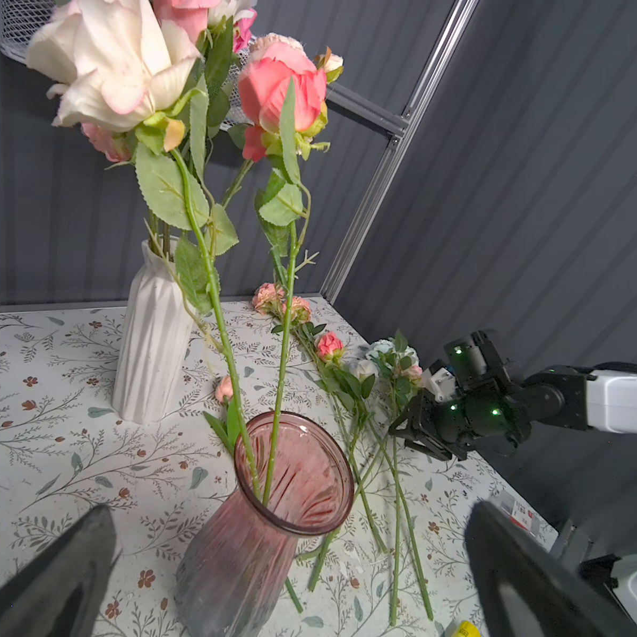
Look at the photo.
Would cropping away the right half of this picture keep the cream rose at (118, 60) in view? yes
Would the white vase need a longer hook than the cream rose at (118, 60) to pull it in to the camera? yes
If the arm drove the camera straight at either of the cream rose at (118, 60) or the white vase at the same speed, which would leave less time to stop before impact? the cream rose
